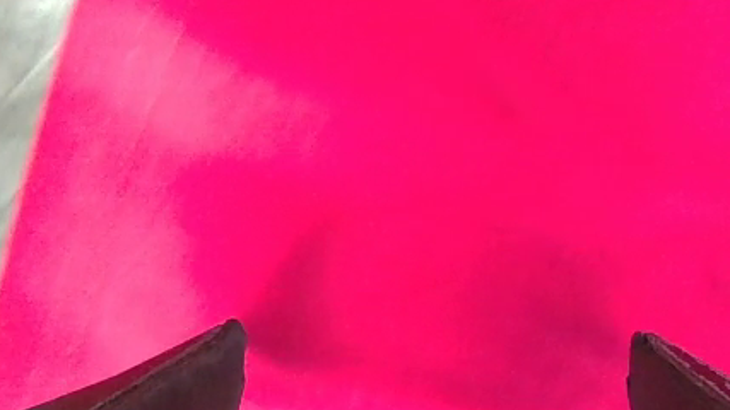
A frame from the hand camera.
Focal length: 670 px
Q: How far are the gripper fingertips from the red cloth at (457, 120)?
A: 5.0 centimetres.
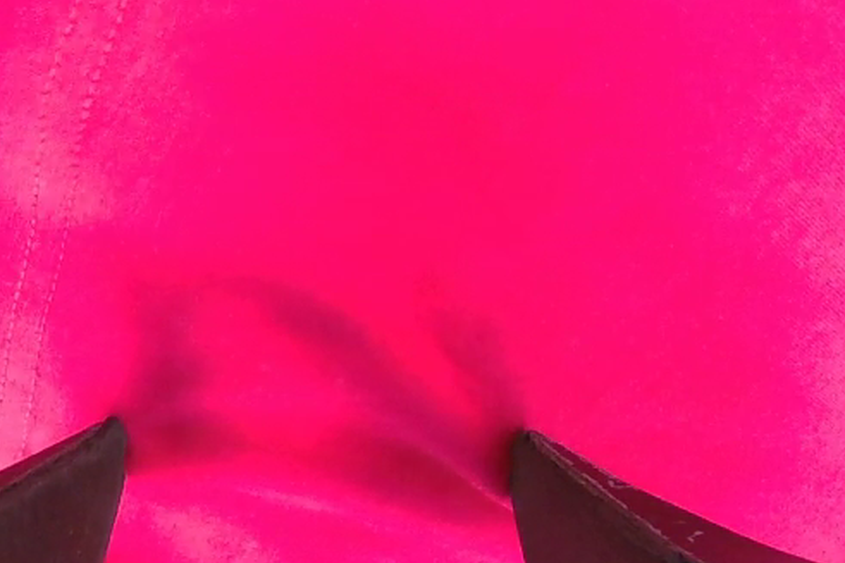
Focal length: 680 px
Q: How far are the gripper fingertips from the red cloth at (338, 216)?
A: 5.1 centimetres.
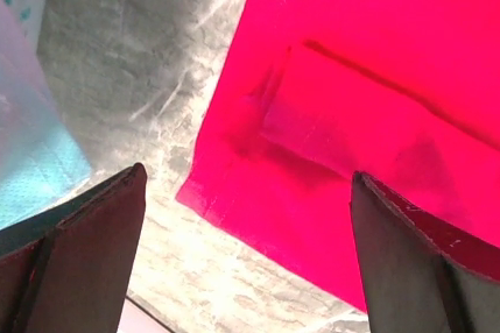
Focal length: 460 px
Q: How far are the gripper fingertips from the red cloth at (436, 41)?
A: 7.6 centimetres.
